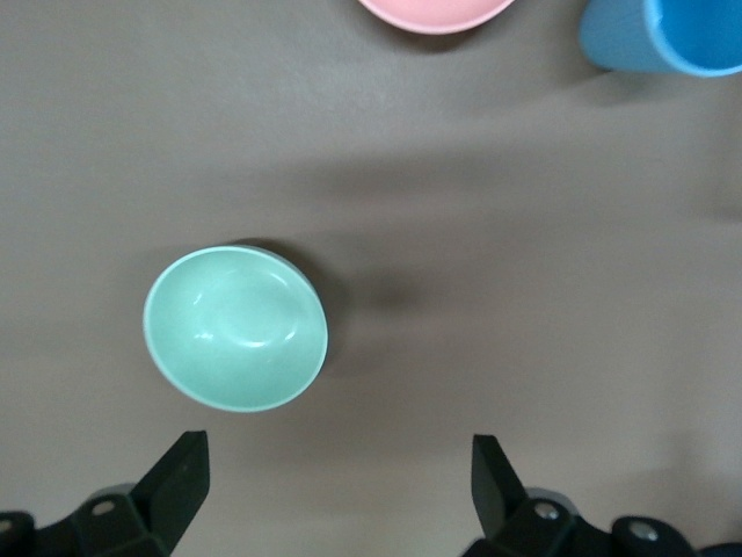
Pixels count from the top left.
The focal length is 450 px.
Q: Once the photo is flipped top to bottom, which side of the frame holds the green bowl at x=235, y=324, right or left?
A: Left.
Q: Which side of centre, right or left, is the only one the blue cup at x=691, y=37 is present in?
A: Right.
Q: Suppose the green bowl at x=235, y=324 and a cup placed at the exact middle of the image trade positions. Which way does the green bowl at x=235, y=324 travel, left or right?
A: Right.
